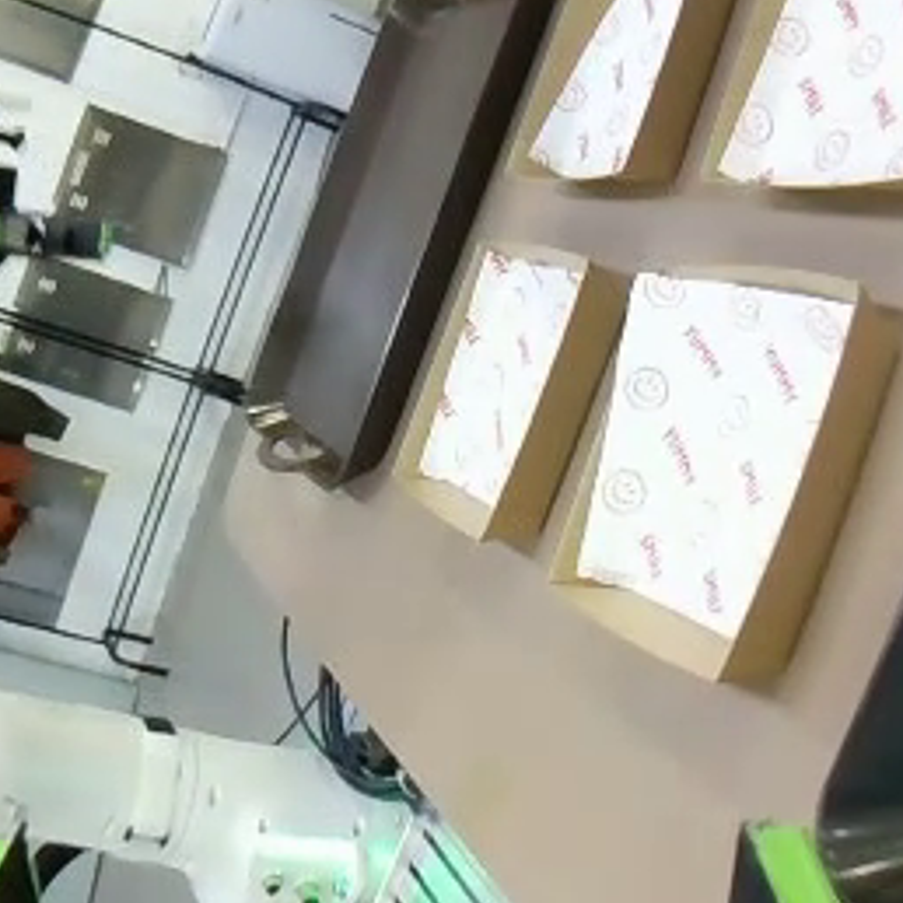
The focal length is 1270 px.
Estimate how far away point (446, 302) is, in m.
0.793
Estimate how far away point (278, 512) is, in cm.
97.7
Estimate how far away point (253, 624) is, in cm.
359.1
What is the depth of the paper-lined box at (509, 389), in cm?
64.2
